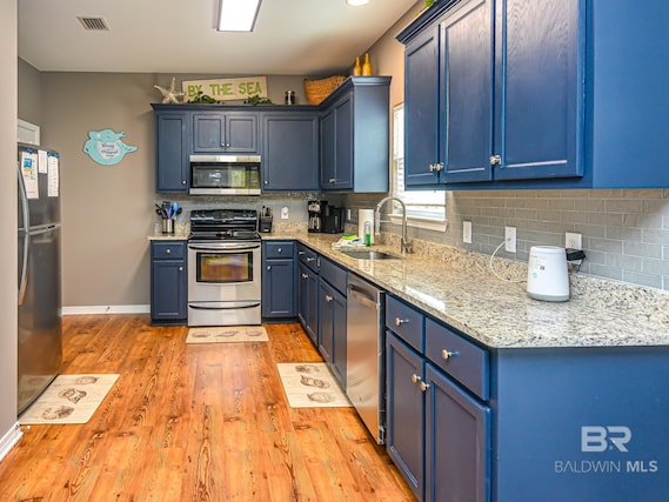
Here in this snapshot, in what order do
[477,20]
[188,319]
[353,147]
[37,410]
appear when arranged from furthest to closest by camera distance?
[188,319]
[353,147]
[37,410]
[477,20]

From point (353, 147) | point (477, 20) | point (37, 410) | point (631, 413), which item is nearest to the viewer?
point (631, 413)

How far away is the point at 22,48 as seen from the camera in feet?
17.9

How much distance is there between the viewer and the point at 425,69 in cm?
306

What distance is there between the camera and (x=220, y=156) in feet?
20.6

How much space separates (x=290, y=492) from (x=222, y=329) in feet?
11.1

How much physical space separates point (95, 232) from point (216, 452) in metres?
4.23

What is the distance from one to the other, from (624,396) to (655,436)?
0.15 metres

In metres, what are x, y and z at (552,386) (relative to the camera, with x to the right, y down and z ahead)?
(0.60, 0.37, 1.70)

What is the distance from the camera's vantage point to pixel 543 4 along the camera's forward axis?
196cm

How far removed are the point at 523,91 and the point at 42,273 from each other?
310 cm

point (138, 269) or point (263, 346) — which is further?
point (138, 269)

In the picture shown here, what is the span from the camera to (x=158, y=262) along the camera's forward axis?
19.4 ft

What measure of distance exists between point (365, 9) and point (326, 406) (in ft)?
9.11

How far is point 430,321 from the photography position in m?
2.18

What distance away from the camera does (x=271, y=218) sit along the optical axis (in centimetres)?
662

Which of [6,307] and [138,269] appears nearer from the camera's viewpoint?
[6,307]

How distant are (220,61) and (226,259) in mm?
1952

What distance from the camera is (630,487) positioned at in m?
1.73

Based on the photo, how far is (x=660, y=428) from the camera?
1.74 meters

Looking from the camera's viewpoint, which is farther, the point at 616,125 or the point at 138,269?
the point at 138,269

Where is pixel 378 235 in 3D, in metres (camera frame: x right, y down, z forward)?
(0.36, -0.13, 5.04)

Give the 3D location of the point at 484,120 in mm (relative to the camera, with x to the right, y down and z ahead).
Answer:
(586, -509, 2396)
